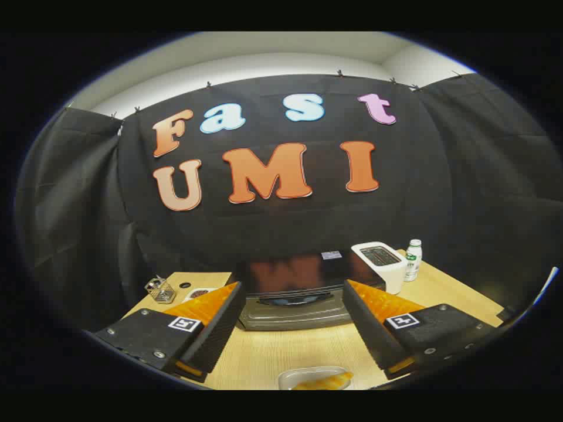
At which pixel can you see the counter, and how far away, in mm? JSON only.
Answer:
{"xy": [288, 351], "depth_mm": 343}

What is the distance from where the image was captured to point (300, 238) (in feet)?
2.905

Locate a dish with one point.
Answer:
(312, 374)

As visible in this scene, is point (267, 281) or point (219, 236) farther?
point (219, 236)

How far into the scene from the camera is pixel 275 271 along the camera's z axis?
0.492 meters

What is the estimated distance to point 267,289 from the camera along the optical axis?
388mm

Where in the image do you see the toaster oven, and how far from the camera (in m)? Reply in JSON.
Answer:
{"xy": [297, 291], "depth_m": 0.369}

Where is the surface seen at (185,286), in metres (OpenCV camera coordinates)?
(-0.450, 0.388, 0.736)

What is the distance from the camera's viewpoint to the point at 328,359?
11.67 inches

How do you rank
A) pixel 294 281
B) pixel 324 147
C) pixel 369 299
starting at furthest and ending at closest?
pixel 324 147, pixel 294 281, pixel 369 299

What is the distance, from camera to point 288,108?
75.9 cm

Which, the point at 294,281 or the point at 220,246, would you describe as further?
the point at 220,246

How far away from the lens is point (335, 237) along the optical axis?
0.872 meters

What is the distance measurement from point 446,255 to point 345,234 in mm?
709

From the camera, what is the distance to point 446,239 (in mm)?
794

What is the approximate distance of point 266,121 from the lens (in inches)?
30.42

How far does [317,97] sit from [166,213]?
1030mm

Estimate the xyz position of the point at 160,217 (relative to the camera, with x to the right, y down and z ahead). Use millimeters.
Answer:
(-681, 31, 928)

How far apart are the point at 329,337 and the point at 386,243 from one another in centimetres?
66.4

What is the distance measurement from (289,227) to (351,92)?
2.758 feet
